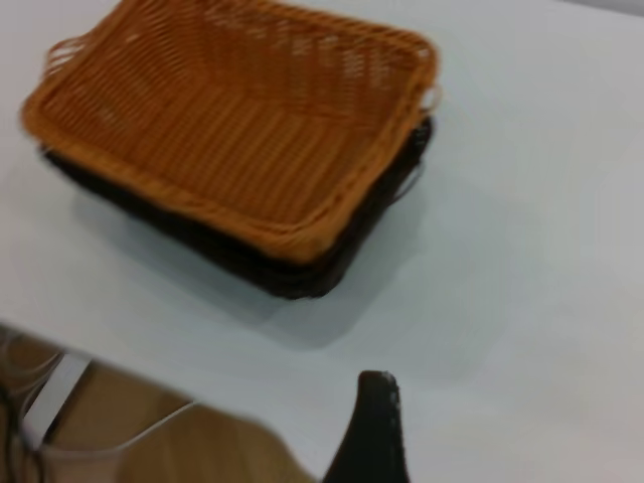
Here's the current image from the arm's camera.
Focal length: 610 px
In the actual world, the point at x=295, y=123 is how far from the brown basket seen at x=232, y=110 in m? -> ~0.064 meters
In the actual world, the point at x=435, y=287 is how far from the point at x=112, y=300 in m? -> ~0.277 meters
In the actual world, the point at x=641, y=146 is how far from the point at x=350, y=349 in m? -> ~0.345 meters
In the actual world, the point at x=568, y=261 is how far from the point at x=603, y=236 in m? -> ~0.042 meters
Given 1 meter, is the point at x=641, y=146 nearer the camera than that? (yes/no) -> yes
